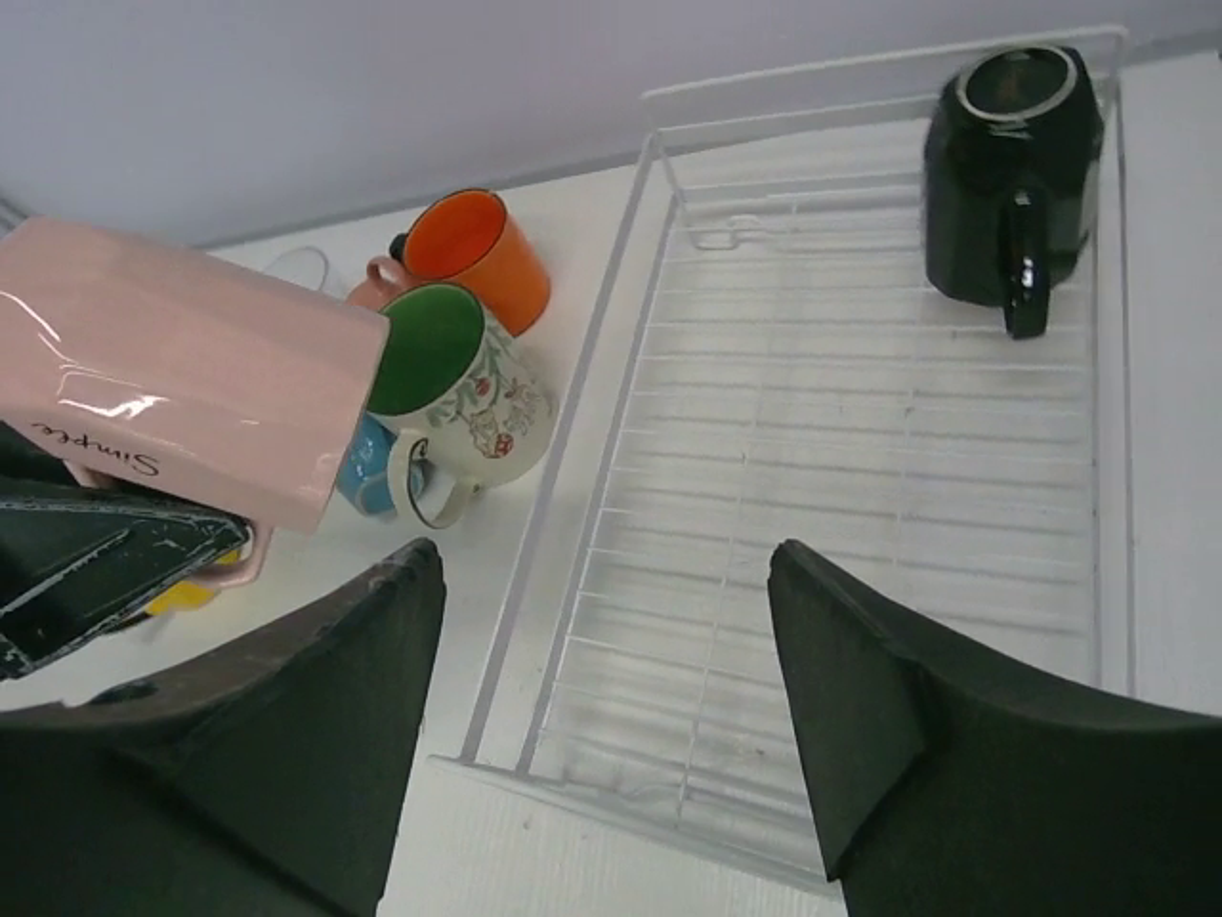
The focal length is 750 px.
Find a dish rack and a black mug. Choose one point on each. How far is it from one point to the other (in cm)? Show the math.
Dish rack: at (812, 396), depth: about 47.4 cm
Black mug: at (1016, 132), depth: about 32.0 cm
Gap across the image: about 11.2 cm
Depth gap = 47.4 - 32.0 = 15.4 cm
Straight-line distance = sqrt(gap across the image^2 + depth gap^2) = sqrt(11.2^2 + 15.4^2) = 19.0 cm
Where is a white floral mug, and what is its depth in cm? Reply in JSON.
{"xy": [461, 400], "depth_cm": 45.3}
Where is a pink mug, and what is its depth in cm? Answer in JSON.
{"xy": [176, 371], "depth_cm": 21.9}
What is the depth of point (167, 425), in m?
0.22
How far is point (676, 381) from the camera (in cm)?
51.8
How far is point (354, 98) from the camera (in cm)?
65.0
